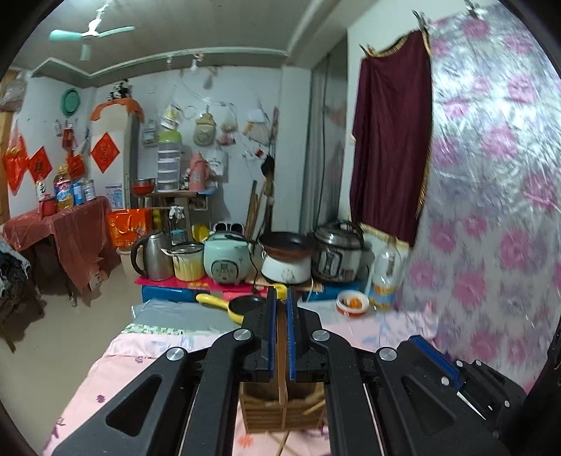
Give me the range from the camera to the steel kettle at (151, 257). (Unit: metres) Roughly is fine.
0.86 metres
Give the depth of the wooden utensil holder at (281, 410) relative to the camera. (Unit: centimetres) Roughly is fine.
27 centimetres
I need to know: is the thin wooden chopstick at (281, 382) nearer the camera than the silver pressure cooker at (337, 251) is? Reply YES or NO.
YES
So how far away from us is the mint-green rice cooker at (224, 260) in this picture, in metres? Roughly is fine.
0.86 metres
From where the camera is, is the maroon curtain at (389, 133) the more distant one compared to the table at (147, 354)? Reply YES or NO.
YES
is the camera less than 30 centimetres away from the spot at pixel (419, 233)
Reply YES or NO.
NO
